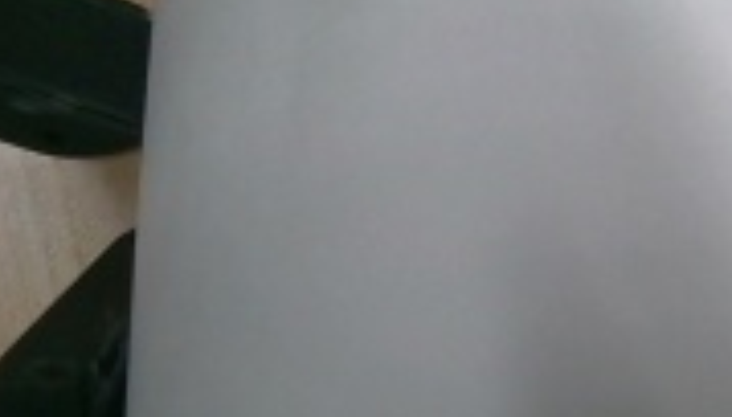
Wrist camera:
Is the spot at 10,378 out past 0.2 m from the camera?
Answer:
No.
